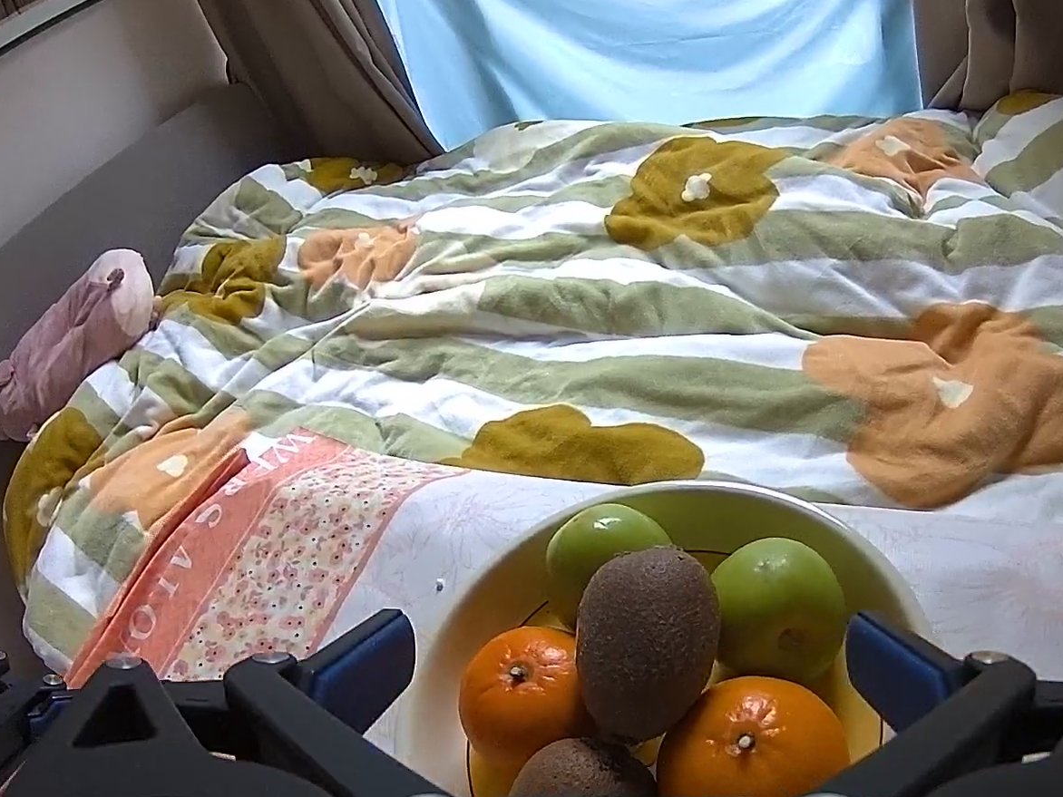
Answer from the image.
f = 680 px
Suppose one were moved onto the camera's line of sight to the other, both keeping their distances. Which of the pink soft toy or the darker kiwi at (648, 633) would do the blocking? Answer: The darker kiwi
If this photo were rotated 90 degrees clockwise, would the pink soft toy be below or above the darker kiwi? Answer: Above
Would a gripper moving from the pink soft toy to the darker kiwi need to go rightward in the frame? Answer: Yes
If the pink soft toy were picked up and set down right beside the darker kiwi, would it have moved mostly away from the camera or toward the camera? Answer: Toward the camera
